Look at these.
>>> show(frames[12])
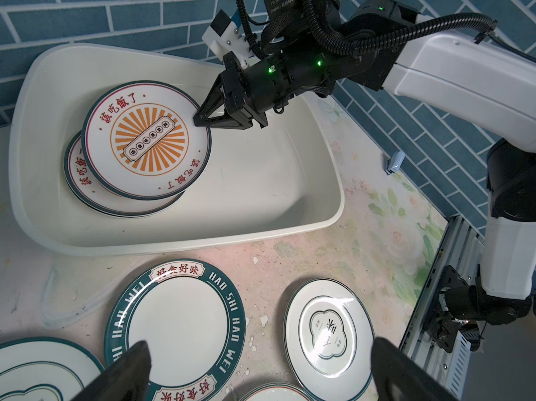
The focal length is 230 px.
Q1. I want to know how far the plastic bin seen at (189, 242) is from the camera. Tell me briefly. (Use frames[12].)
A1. About 27.5 cm.

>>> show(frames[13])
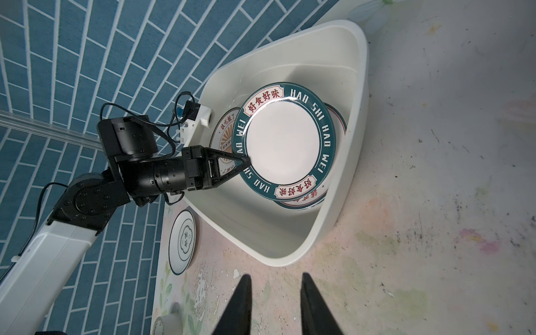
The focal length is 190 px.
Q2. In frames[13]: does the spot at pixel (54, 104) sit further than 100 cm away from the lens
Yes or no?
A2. No

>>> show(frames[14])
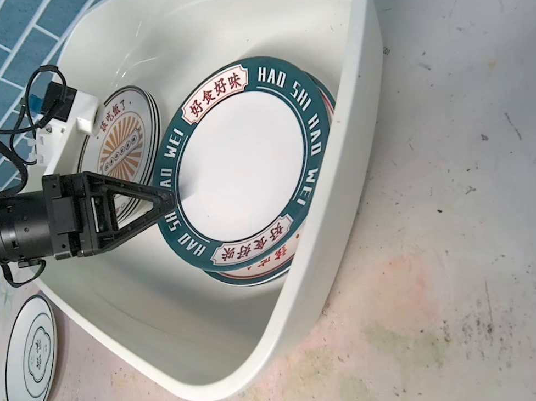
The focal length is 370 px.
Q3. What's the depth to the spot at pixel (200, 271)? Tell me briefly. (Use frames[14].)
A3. Around 36.9 cm.

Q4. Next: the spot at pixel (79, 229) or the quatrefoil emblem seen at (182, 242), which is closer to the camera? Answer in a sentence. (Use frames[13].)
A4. Pretty sure it's the spot at pixel (79, 229).

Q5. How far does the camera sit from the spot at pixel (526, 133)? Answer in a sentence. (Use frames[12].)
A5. The camera is 23.8 cm from the spot at pixel (526, 133).

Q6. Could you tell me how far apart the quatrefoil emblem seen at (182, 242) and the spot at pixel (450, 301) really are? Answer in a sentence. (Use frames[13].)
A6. That's roughly 62.9 cm.

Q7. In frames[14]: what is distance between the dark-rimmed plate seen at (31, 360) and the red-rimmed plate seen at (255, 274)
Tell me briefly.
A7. Roughly 48.1 cm in a straight line.

